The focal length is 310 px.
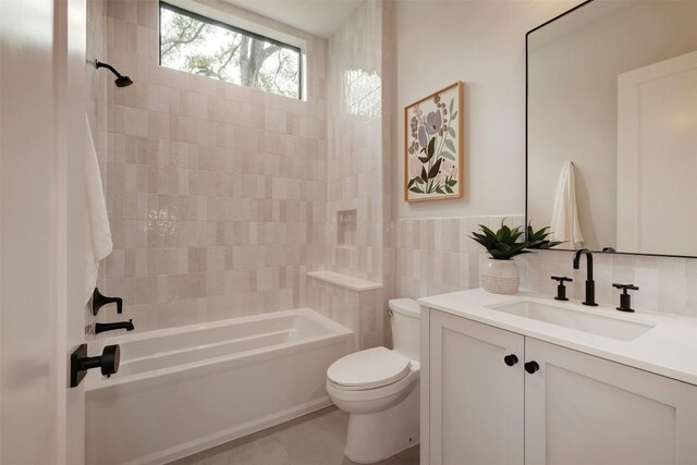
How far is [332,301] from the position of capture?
8.45 feet

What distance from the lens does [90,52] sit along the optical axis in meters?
1.51

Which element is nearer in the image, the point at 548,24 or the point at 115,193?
the point at 548,24

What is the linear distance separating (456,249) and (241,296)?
1818 millimetres

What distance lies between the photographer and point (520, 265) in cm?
158

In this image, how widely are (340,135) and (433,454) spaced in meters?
2.44

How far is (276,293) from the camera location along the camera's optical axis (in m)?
2.81

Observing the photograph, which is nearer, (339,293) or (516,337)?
(516,337)

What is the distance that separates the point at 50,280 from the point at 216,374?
158 cm

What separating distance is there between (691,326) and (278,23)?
3310 millimetres

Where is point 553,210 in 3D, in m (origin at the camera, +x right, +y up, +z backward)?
(0.95, 0.10, -1.44)

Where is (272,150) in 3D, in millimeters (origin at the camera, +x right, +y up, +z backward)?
(-680, 734, -2781)

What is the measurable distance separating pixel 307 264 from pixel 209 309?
36.5 inches

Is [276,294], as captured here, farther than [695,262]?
Yes

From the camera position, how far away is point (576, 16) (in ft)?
4.49

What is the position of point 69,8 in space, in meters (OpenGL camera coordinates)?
(-0.51, 0.41, -0.57)

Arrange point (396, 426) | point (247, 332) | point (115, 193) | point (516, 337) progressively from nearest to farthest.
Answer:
point (516, 337) < point (396, 426) < point (115, 193) < point (247, 332)

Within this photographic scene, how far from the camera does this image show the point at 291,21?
2.76 metres

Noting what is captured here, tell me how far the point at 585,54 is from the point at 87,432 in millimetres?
2904

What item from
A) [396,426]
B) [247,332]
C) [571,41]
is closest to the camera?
[571,41]

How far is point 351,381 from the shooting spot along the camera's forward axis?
5.15 feet

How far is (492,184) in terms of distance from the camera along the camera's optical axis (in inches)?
67.9

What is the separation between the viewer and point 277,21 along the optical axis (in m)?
2.76
